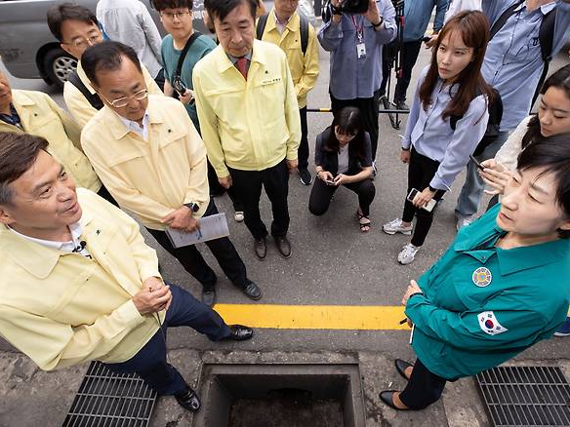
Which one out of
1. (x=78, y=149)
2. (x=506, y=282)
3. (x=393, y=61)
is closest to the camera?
(x=506, y=282)

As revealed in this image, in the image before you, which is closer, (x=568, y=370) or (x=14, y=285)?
(x=14, y=285)

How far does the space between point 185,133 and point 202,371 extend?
1485 millimetres

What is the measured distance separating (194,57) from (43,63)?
4.22 meters

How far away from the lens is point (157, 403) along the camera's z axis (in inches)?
79.4

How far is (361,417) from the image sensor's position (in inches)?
73.1

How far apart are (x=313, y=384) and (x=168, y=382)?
0.90 metres

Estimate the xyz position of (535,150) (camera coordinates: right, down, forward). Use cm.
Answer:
(80, -20, 103)

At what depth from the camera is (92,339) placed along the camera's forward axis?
1.36m

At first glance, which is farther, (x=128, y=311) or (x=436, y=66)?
(x=436, y=66)

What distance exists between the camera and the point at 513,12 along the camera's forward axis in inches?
94.5

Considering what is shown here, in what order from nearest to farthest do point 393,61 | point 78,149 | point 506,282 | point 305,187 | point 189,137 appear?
point 506,282, point 189,137, point 78,149, point 305,187, point 393,61

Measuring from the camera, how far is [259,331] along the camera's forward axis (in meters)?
2.33

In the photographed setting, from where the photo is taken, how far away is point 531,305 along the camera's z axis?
3.43ft

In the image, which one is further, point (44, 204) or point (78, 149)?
point (78, 149)

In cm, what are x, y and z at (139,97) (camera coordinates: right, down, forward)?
(-72, -58, 164)

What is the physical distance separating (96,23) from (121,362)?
2.31m

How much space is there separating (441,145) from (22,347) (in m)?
2.43

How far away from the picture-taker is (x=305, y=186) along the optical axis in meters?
3.60

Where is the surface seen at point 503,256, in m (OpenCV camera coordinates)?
(0.75, 0.15, 1.12)

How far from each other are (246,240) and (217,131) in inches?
46.1

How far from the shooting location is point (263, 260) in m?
2.88

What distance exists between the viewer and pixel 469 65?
73.3 inches
